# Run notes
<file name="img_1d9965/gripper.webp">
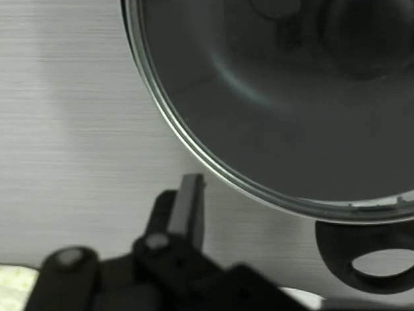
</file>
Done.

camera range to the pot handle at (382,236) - 32.7 centimeters
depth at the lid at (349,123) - 34.6 centimeters
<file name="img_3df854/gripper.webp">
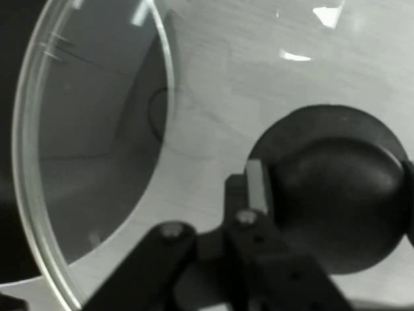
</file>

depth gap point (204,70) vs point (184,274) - 27.7 centimeters
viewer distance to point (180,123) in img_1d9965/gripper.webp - 29.6 centimeters
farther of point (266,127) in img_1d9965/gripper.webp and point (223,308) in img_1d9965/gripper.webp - point (266,127) in img_1d9965/gripper.webp
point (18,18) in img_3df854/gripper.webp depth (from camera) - 36.3 centimeters
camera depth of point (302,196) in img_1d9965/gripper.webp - 31.7 centimeters
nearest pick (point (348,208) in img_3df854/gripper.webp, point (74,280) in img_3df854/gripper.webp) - point (348,208) in img_3df854/gripper.webp
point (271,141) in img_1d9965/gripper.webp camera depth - 34.2 centimeters
